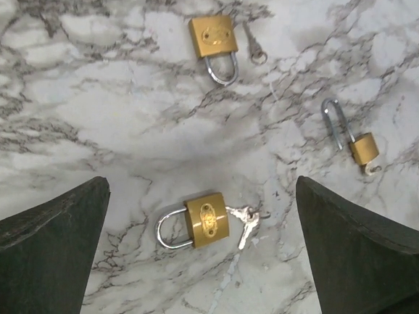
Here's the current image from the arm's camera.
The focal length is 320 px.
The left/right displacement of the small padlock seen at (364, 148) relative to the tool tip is 16.5 cm to the right.
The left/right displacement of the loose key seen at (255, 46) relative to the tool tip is 4.4 cm to the right.
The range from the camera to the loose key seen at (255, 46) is 28.6 cm.
